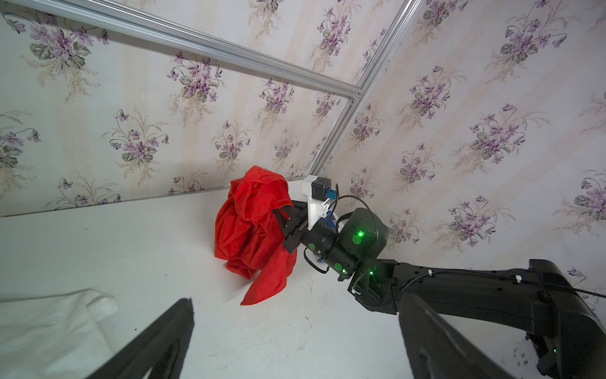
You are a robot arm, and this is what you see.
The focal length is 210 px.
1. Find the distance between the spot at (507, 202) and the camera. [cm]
58.6 centimeters
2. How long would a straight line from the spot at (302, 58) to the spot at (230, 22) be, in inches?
8.4 inches
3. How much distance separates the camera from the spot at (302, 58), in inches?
23.7 inches
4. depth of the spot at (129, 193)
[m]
0.537 meters
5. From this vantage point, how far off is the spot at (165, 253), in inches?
18.8 inches
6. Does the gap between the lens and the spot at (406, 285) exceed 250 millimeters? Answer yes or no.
yes
